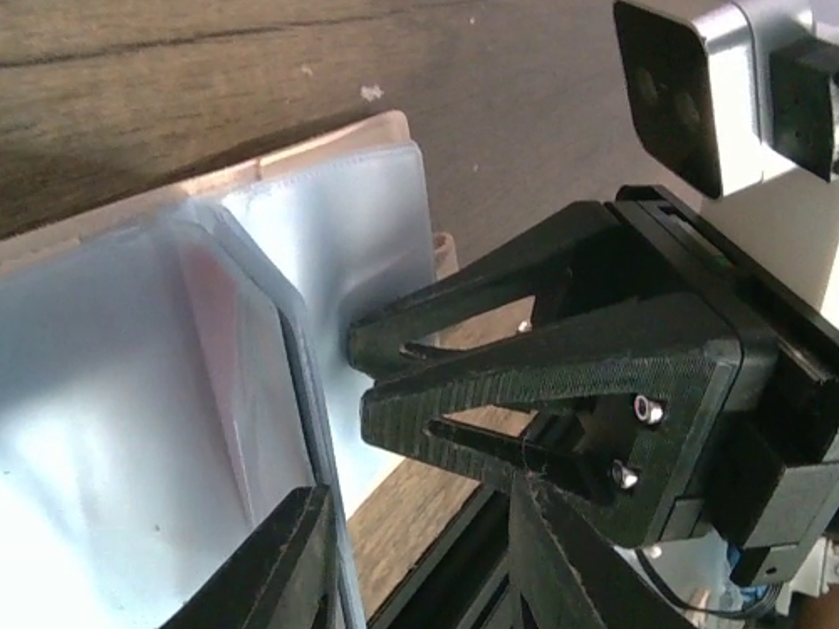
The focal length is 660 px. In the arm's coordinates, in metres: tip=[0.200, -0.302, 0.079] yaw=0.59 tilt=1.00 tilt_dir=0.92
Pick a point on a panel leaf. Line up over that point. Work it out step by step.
Panel leaf: at (126, 430)
Spot straight below the gripper: (154, 431)
Offset right in the picture: about -0.006 m
Offset up in the picture: about 0.002 m
Picture right, in the arm's axes = (cos(yaw), sin(yaw)) = (cos(0.59), sin(0.59)) = (0.831, 0.556)
Picture up, in the arm's axes = (-sin(yaw), cos(yaw)) = (-0.556, 0.831)
Move = offset right * picture right + offset up * picture up = -0.006 * (0.831, 0.556) + 0.002 * (-0.556, 0.831) = (-0.006, -0.002) m
Target = tip + move = (0.200, -0.302) + (-0.006, -0.002) = (0.194, -0.304) m
Length of the move = sqrt((-0.006)^2 + (-0.002)^2) = 0.006 m
Lined up already (within 0.02 m)? 0.006 < 0.02, so yes
